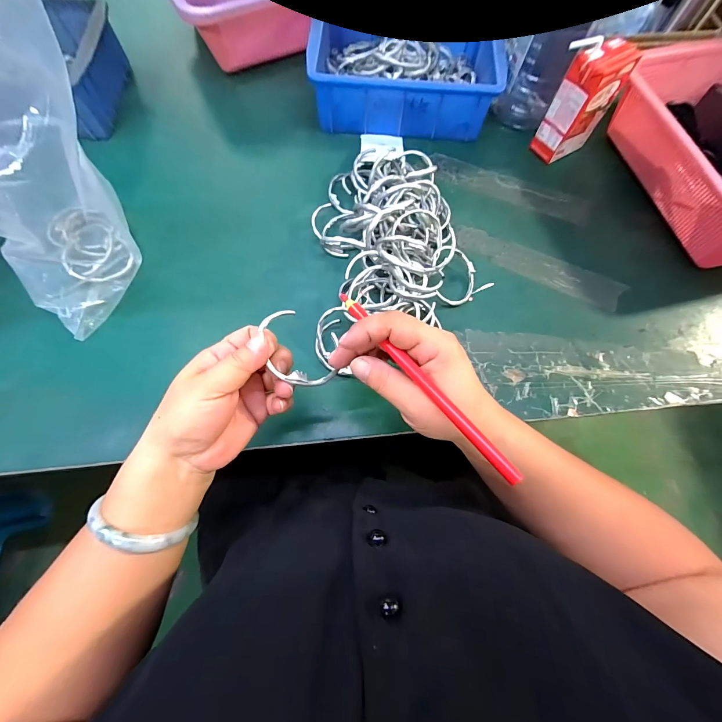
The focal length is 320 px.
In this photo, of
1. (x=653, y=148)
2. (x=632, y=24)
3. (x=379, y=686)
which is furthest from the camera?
(x=632, y=24)

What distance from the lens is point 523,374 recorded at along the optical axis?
342 mm

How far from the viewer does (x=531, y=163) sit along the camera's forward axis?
1.444ft

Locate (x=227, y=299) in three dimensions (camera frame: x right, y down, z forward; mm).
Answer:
(-153, -71, 370)

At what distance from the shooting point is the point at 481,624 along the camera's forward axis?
153 millimetres

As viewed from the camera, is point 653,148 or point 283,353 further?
point 653,148

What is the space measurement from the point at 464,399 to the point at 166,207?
43.4cm

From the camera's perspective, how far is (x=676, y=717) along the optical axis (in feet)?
0.425

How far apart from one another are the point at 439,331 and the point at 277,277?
0.789 feet

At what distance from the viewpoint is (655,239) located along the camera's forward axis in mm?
398

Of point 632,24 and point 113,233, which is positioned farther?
point 632,24

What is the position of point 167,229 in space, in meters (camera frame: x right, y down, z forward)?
(-0.237, -0.161, 0.396)

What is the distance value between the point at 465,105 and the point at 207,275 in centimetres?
38.3

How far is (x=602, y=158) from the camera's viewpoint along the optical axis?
1.462 feet

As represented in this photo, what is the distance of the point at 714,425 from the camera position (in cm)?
104.1

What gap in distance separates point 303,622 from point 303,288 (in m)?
0.306

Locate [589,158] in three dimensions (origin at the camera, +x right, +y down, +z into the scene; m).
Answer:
(0.315, -0.278, 0.446)

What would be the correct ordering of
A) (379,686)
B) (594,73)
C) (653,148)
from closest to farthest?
1. (379,686)
2. (594,73)
3. (653,148)

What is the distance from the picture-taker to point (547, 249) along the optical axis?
39.6 centimetres

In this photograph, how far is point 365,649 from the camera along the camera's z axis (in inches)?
5.49

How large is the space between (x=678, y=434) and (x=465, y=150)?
1.132 meters

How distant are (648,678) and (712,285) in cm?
44.5

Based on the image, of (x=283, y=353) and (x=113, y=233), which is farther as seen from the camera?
(x=113, y=233)
